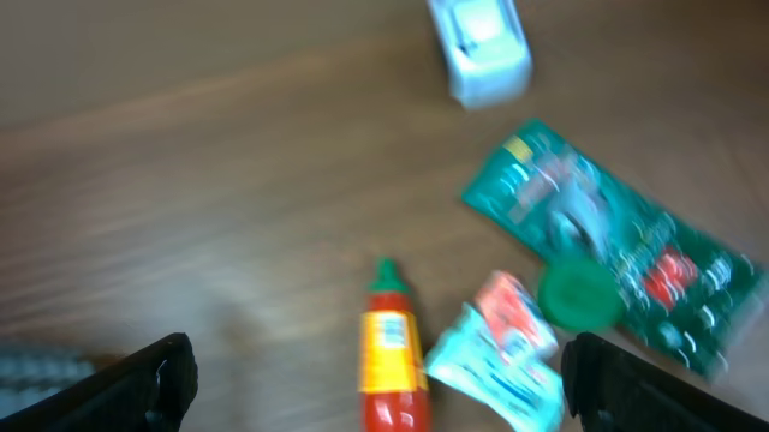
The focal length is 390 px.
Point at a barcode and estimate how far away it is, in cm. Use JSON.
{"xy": [391, 329], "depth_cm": 37.0}
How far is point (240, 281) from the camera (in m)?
0.447
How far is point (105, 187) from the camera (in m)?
0.506
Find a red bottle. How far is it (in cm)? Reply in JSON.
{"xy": [393, 382], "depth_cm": 34.4}
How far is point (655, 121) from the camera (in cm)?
48.0
